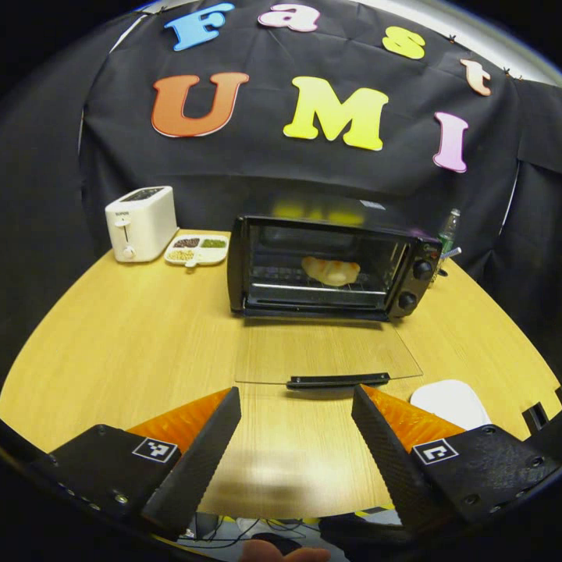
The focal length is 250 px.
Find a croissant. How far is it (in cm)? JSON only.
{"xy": [335, 272], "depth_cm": 39.8}
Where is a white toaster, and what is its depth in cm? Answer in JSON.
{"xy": [140, 219], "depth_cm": 42.3}
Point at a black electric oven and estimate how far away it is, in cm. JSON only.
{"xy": [297, 264], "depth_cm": 45.0}
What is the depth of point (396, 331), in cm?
43.4
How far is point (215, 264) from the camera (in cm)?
54.0
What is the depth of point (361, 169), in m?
0.70
